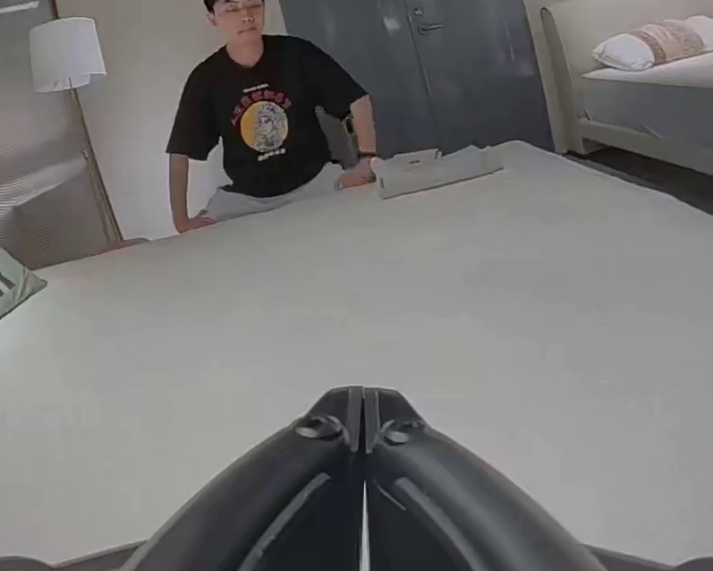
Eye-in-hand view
### how far past pixel x=182, y=444 is pixel x=17, y=427, depth-wise
(A) 46 millimetres (B) 88 millimetres
B

### Report the depth value at pixel x=280, y=316.
(A) 2587 millimetres (B) 1413 millimetres (C) 772 millimetres
C

### What's the z-distance of pixel x=582, y=457 from the camera?
(A) 94 millimetres (B) 188 millimetres (C) 377 millimetres
C

### the depth at pixel x=97, y=281?
(A) 3693 millimetres (B) 1211 millimetres (C) 2114 millimetres (D) 693 millimetres
B

### What is the distance between the camera and pixel x=476, y=258?
(A) 190 millimetres (B) 777 millimetres (C) 384 millimetres
B

### Quick one: depth of pixel x=93, y=277?
(A) 200 millimetres (B) 369 millimetres (C) 680 millimetres (D) 1254 millimetres
D

